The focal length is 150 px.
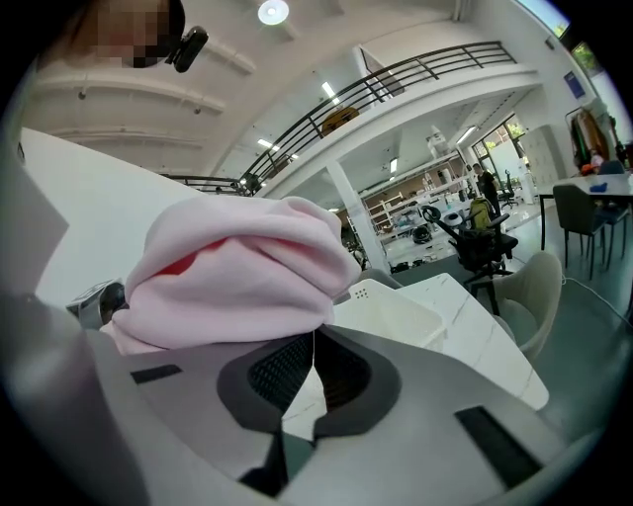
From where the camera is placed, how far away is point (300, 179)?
2.917 meters

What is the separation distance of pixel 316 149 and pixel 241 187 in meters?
2.711

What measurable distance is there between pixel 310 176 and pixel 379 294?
288.2 cm

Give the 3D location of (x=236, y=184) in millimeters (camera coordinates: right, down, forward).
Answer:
(-2359, -1973, 3968)

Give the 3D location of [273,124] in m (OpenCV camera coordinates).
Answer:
(-1.669, -5.035, 4.785)

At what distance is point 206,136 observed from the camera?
12.492 feet

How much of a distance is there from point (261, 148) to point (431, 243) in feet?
24.493

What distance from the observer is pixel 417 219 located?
2.142 metres

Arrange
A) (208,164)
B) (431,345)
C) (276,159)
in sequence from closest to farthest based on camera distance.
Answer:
1. (431,345)
2. (276,159)
3. (208,164)

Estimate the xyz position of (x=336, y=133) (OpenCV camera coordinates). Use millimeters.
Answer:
(385, -2075, 2252)

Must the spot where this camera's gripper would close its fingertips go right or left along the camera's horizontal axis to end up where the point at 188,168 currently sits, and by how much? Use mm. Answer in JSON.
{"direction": "left", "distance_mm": 5343}

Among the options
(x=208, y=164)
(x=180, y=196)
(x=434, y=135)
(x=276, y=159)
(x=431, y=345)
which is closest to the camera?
(x=431, y=345)

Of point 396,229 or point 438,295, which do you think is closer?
point 438,295

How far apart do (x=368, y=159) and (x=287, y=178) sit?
217.7 cm

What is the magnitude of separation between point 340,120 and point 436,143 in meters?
1.964

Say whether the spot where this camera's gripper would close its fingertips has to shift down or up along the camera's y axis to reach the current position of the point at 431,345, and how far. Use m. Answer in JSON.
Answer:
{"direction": "down", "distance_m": 0.098}

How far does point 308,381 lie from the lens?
0.413 m

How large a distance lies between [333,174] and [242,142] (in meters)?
5.234

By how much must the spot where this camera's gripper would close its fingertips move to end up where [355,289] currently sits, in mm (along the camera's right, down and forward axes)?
(150, 87, 403)

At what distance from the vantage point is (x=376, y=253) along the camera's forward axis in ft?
8.575

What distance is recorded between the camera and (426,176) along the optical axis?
1.972 m

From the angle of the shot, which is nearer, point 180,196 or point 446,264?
point 180,196

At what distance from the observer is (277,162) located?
10.929 feet

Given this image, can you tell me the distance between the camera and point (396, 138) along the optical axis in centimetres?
262.5

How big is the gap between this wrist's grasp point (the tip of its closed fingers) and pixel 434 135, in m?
3.237

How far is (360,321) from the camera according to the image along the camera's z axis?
51.5 centimetres

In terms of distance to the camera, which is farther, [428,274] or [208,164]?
[208,164]
